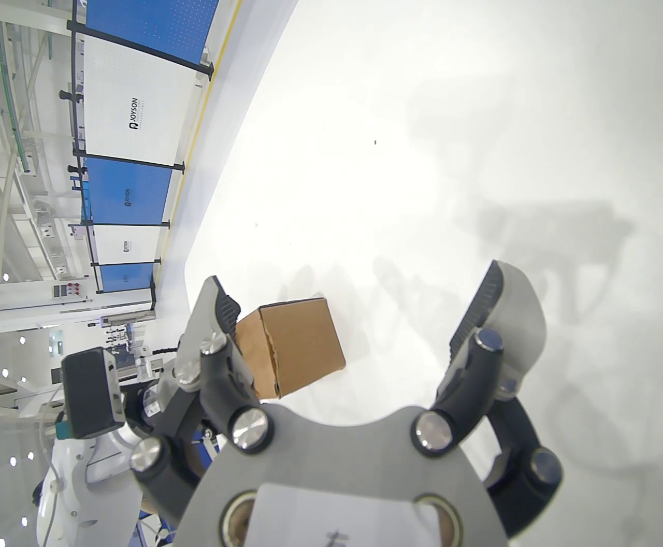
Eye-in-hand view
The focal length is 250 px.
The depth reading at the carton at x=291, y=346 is 0.238m.
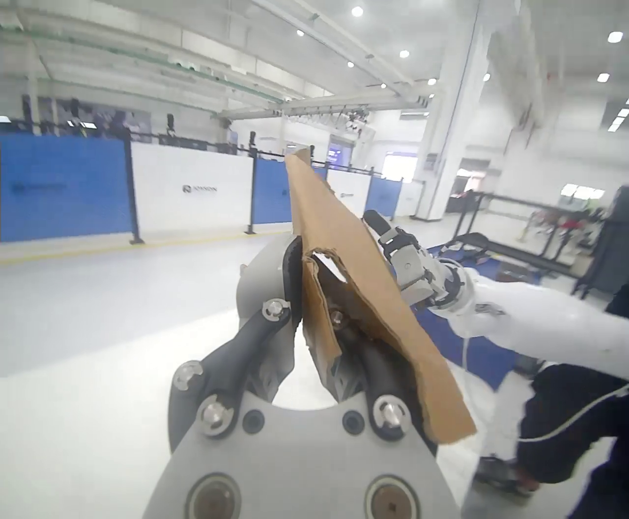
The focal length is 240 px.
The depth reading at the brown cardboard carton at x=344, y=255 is 0.091m.
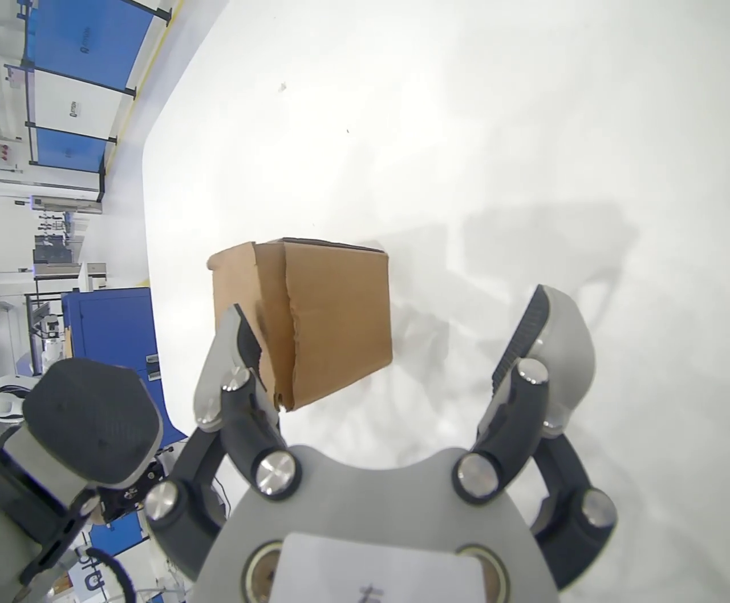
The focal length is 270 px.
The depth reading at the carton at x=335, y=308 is 0.142m.
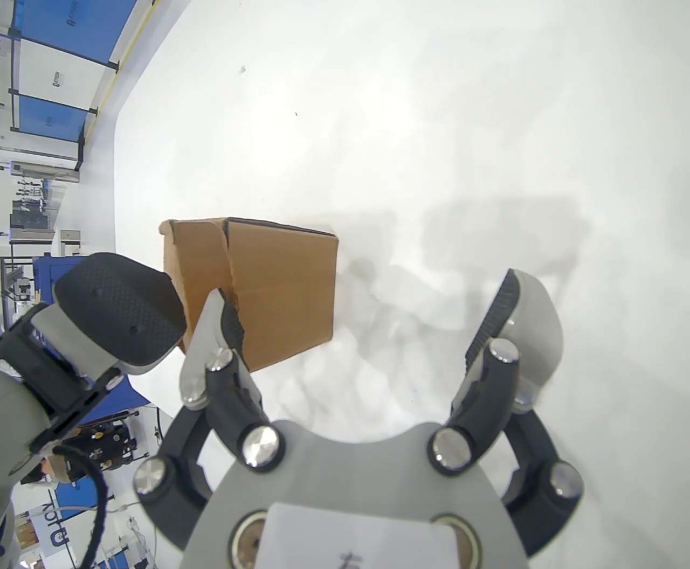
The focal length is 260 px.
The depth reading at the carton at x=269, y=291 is 0.129m.
